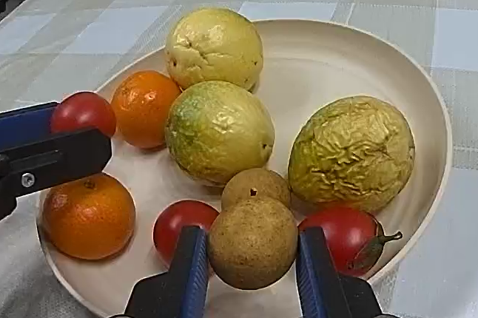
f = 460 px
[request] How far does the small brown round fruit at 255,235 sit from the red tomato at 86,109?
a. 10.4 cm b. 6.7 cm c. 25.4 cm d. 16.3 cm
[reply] a
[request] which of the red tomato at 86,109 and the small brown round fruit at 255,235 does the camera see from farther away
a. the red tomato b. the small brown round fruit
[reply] a
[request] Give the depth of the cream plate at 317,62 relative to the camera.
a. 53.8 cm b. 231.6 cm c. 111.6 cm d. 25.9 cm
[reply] d
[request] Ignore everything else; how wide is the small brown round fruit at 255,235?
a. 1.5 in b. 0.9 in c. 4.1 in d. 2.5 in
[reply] b
